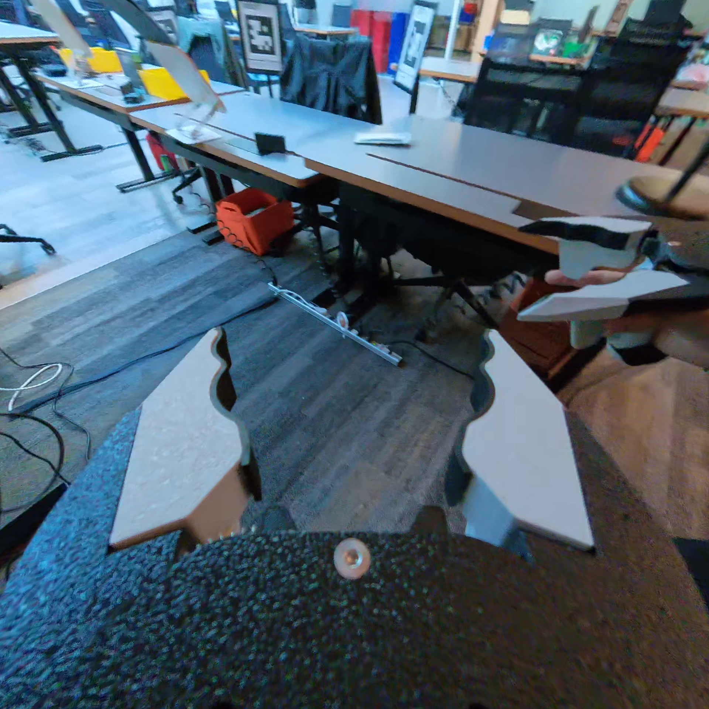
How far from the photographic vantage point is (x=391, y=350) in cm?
152.8

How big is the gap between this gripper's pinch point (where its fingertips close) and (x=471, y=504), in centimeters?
10.1

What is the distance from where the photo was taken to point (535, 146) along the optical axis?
45.13 inches

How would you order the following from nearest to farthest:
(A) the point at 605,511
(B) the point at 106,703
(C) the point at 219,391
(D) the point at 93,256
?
(B) the point at 106,703 → (A) the point at 605,511 → (C) the point at 219,391 → (D) the point at 93,256

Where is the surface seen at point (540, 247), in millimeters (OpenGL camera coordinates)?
(454, 262, -727)

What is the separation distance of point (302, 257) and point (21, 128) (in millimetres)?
4262

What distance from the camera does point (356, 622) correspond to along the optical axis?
4.3 cm

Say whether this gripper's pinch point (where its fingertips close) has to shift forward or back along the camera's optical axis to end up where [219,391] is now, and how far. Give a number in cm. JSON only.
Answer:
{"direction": "back", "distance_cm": 5.9}

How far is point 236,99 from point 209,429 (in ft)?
7.712

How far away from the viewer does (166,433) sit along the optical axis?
3.04 inches

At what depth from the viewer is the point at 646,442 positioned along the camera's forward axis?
1243 mm

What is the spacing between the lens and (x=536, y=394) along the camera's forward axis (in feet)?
0.300

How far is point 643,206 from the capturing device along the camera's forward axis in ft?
2.637

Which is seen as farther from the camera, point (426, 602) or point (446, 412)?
point (446, 412)

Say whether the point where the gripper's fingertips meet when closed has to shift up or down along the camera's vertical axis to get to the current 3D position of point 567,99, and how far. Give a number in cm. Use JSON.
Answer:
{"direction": "up", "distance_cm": 95.8}

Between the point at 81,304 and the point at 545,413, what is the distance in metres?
2.250

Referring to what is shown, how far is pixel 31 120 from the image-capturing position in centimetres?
340.7

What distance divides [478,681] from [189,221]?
2.794 metres

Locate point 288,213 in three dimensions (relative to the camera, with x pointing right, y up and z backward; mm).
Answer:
(-452, 964, -2042)

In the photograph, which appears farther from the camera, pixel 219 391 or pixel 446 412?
pixel 446 412

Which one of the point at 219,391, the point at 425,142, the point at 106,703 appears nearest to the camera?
the point at 106,703

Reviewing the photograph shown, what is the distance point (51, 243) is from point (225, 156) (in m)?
1.711

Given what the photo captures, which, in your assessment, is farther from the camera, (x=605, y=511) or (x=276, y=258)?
(x=276, y=258)

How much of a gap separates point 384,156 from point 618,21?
16.989 ft

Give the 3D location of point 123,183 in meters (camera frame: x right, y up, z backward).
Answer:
(-2.081, 1.542, -2.680)

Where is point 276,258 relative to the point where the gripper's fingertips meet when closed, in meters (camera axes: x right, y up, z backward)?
(-0.529, 0.631, -1.852)

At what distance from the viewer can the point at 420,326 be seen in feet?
5.394
